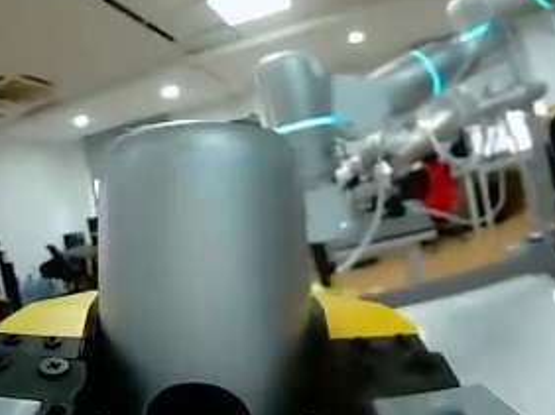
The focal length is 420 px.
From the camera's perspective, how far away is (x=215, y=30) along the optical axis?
11.908 feet

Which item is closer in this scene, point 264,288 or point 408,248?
point 264,288

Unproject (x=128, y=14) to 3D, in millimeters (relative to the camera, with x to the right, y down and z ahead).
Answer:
(-1169, -1515, 2903)

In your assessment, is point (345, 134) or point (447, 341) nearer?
point (447, 341)

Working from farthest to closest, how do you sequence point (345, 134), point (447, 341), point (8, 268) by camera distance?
1. point (8, 268)
2. point (345, 134)
3. point (447, 341)

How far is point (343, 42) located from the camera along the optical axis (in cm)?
444.6

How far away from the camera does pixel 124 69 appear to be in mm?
3990

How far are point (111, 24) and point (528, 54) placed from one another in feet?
15.115

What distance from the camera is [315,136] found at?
0.594 metres

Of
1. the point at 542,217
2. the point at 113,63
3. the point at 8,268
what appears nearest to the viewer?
the point at 542,217

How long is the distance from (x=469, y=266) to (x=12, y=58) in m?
4.283

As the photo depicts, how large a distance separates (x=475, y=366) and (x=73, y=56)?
3.887 m

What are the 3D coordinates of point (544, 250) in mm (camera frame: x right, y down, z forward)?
(588, 126, 785)

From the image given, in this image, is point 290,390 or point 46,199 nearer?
point 290,390

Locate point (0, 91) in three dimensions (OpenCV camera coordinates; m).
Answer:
(-2.914, -1.123, 3.585)

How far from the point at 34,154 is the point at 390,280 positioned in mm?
4775

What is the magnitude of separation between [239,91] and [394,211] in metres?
3.608

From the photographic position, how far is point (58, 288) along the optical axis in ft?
16.742

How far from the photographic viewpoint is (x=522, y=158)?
6.723 ft

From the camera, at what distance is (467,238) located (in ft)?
13.667

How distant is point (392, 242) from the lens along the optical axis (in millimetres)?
1650

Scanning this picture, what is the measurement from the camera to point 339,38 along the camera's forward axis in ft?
14.189

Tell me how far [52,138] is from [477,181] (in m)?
5.682
